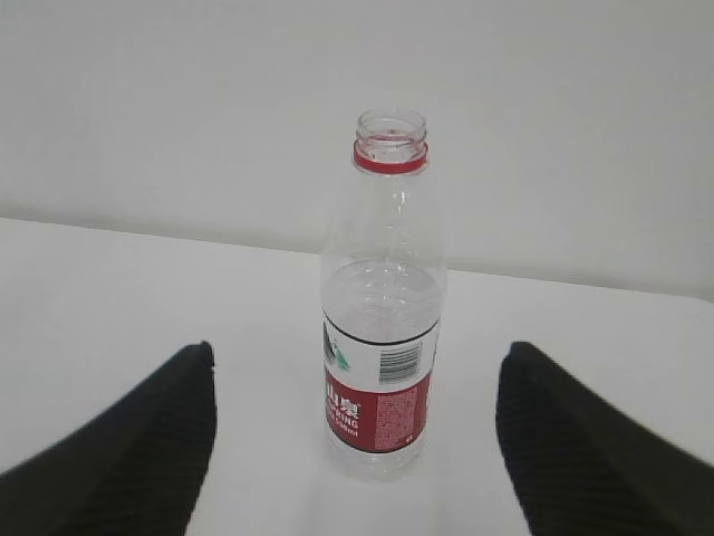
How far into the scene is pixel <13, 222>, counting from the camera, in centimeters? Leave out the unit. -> 55.3
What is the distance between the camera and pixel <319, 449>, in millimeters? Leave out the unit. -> 355
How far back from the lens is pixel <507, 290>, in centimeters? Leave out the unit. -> 48.6
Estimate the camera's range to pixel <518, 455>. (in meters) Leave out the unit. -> 0.108
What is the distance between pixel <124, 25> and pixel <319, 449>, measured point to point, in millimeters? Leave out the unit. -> 354
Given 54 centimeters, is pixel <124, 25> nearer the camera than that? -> yes
